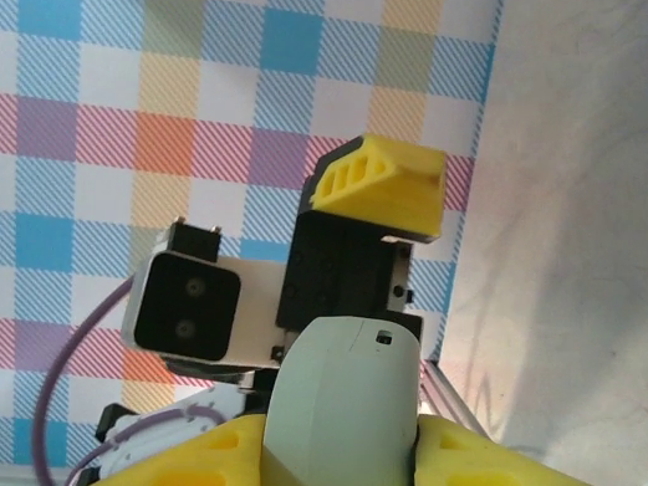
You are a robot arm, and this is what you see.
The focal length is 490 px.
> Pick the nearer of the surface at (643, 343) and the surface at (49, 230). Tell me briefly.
The surface at (643, 343) is nearer.
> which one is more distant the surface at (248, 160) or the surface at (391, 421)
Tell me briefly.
It would be the surface at (248, 160).
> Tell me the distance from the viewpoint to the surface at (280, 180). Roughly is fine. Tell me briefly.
31 inches or so.
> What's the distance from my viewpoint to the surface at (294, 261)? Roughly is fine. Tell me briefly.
Close to 9 inches.
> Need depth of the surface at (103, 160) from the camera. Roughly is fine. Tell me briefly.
About 30 inches.
